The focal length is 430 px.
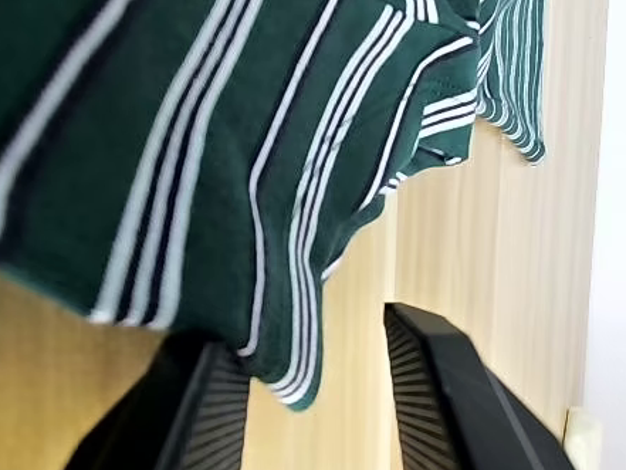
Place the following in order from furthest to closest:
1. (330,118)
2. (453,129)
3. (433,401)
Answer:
(453,129)
(330,118)
(433,401)

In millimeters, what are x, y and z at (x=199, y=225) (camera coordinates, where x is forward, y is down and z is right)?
(82, -2, -22)

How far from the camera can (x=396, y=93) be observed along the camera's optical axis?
15.0cm

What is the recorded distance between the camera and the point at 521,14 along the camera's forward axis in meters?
0.273

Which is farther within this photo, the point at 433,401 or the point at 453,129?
the point at 453,129

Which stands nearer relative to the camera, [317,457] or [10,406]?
[10,406]

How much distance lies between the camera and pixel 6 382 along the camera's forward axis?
0.075 m

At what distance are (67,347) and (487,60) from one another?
0.761 ft

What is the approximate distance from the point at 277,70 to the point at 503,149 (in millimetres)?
207

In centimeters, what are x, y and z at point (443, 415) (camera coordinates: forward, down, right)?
(6.1, 2.6, 1.9)

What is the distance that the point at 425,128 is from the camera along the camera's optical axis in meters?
0.168

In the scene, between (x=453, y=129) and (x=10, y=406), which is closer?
(x=10, y=406)

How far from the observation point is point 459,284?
0.242 metres

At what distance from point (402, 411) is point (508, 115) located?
0.241 m

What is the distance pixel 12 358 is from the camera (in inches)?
2.97

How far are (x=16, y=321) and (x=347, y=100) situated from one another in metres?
0.103

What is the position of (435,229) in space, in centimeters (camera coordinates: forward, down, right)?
(21.2, -0.2, 5.8)

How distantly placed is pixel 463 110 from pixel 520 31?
5.06 inches

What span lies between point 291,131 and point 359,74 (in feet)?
0.114

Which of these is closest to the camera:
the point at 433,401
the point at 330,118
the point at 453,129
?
the point at 433,401

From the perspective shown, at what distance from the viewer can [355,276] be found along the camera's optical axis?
0.514ft

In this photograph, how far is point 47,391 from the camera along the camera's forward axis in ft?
0.259

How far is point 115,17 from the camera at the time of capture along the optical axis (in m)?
0.083
